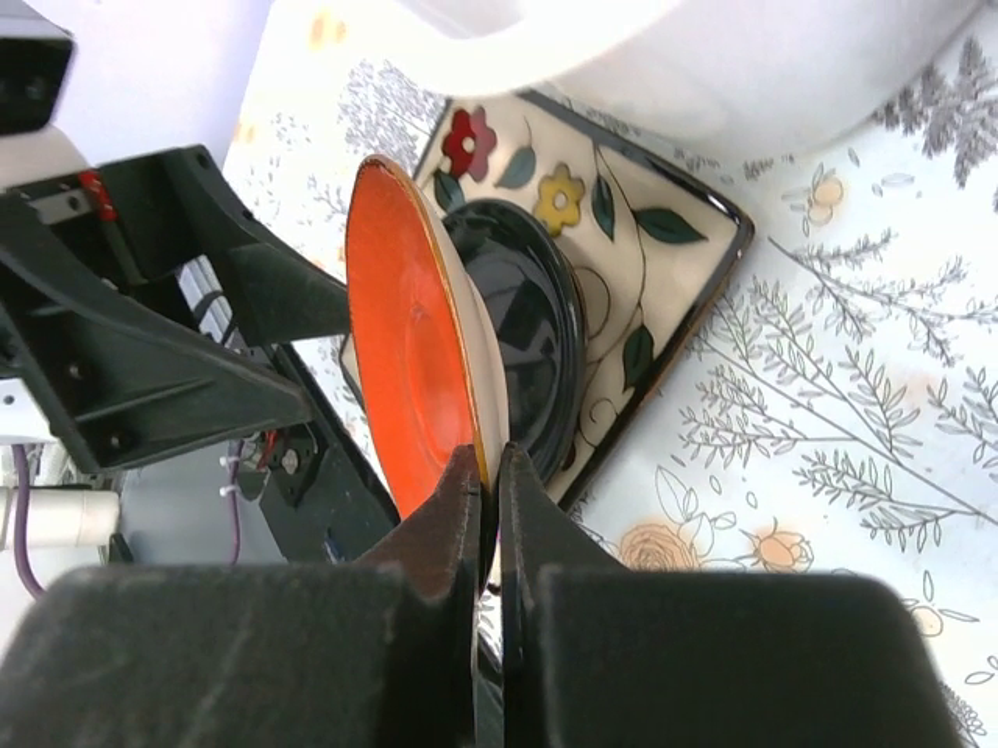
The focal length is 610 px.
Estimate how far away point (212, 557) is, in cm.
60.9
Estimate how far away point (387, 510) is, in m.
0.41
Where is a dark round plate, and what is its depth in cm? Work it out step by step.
Pixel: (515, 264)
Endpoints: (493, 200), (569, 447)
Apparent size = sqrt((569 - 493)**2 + (447 - 200)**2) = 258 px
True size ~ 11.6 cm
Depth = focal length * true size / apparent size = 610 * 11.6 / 258 = 27.4 cm
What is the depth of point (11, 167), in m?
0.23
